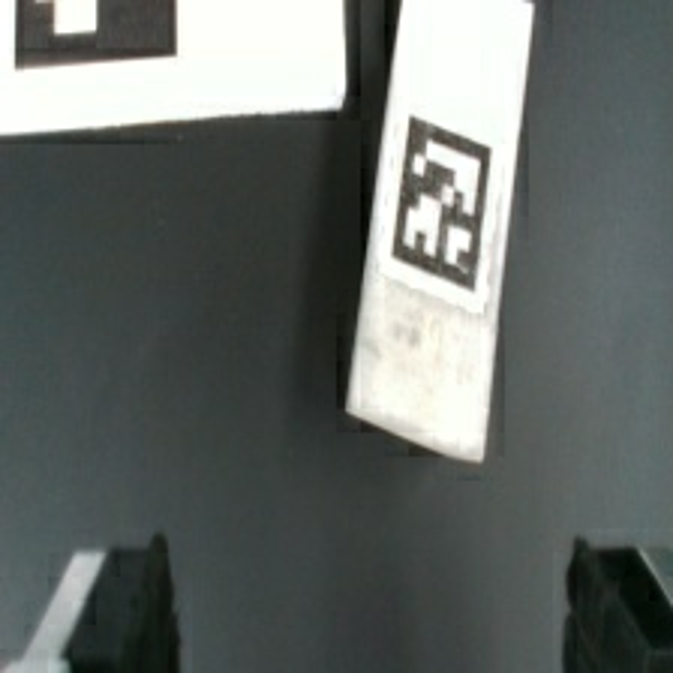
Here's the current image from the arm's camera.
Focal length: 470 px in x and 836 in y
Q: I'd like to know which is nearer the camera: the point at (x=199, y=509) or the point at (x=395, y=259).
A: point at (x=395, y=259)
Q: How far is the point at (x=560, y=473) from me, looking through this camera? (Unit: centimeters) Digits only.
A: 14
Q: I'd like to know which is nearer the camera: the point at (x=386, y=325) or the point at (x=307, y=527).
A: point at (x=386, y=325)
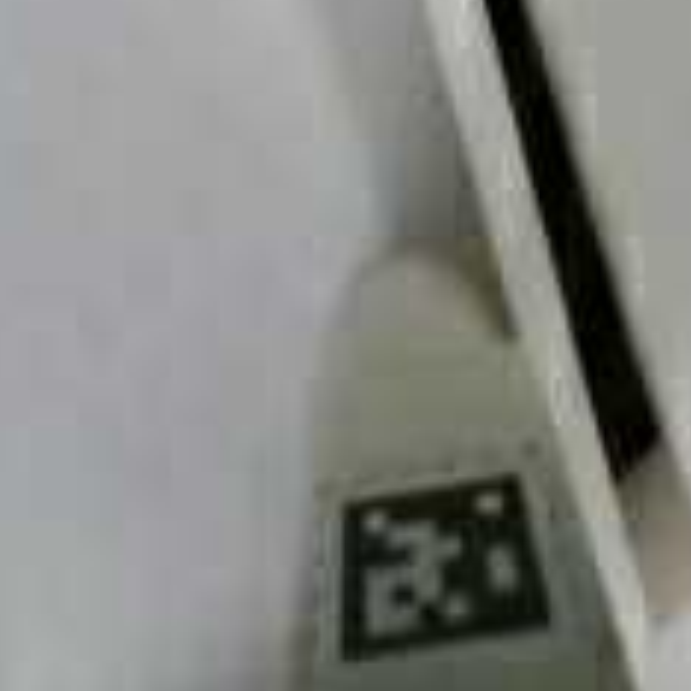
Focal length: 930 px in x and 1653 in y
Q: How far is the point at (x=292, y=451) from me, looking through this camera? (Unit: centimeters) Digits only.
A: 16
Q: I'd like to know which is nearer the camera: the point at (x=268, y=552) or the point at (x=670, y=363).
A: point at (x=670, y=363)
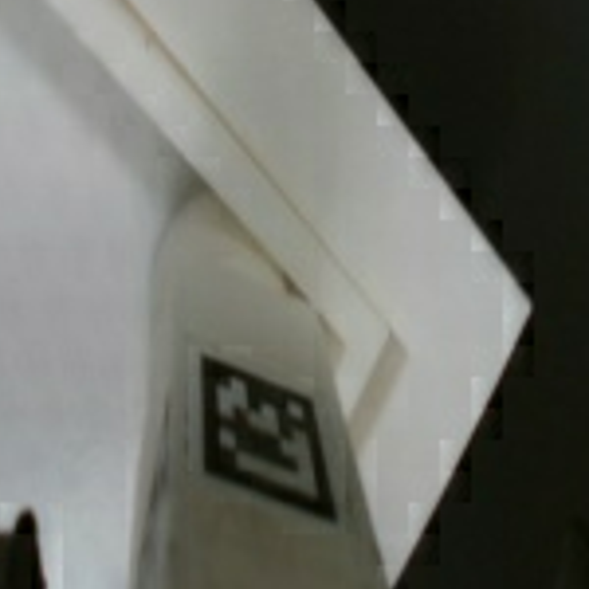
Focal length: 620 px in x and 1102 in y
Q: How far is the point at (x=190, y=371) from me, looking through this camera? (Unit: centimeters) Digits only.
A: 10
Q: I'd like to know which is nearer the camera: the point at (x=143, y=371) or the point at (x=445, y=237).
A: point at (x=445, y=237)
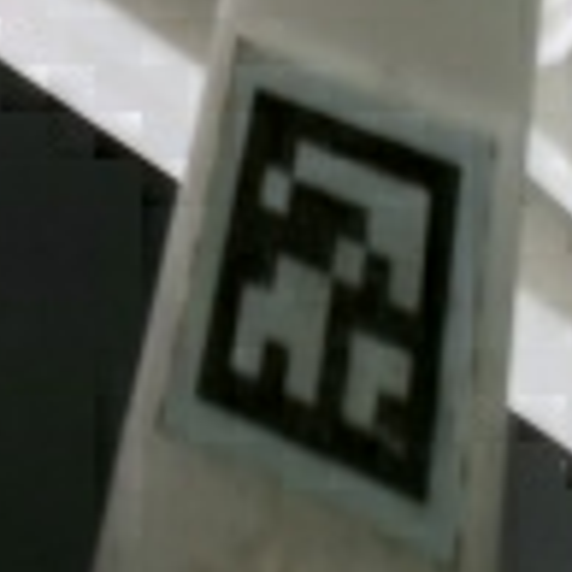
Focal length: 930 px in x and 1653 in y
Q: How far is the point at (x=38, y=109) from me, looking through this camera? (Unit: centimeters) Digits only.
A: 25
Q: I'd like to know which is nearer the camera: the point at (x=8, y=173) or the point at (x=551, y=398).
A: point at (x=551, y=398)
